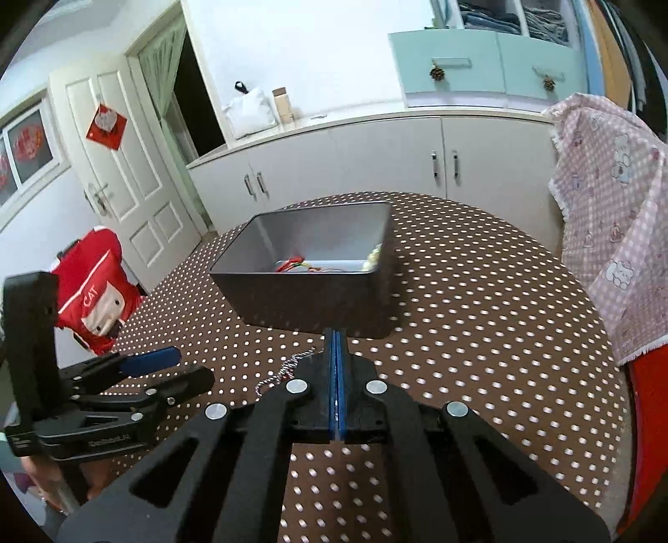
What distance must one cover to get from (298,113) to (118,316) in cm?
126.2

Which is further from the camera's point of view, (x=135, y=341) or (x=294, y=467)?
(x=135, y=341)

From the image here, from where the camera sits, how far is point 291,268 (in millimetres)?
281

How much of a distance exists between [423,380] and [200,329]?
0.220 meters

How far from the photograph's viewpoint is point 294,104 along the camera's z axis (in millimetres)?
1138

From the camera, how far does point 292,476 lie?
4.90 inches

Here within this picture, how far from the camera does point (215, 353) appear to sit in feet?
0.714

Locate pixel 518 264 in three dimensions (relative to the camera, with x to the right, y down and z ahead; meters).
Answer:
(0.179, -0.009, 0.203)

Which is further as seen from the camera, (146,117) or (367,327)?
(146,117)

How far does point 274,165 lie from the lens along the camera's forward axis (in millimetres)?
932

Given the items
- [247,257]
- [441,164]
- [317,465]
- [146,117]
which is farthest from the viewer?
[146,117]

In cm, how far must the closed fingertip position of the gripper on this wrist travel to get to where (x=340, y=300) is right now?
4.7

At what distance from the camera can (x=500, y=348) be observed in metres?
0.153

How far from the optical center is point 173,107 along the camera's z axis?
1642 mm

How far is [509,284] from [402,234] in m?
0.132

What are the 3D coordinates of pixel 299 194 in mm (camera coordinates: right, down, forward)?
(-127, -313, 990)

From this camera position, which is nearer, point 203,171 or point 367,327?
point 367,327

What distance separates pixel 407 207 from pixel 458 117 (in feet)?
1.831

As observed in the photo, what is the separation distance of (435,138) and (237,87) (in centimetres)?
110.5

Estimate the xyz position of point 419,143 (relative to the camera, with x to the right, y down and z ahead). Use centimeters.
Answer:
(27.5, -41.4, 71.4)

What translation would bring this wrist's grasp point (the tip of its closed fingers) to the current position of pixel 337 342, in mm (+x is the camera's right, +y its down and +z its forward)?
(1, -8, -24)

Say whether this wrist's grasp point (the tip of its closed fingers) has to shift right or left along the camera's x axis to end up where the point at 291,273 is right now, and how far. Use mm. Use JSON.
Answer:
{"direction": "left", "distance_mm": 27}

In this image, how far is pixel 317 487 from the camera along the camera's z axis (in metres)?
0.116

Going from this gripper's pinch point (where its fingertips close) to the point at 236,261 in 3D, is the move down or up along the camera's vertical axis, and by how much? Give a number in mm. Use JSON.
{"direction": "up", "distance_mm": 48}

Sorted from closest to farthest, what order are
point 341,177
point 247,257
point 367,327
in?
point 367,327 < point 247,257 < point 341,177

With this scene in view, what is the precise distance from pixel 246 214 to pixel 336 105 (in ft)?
2.304

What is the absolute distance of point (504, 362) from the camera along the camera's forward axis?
144mm
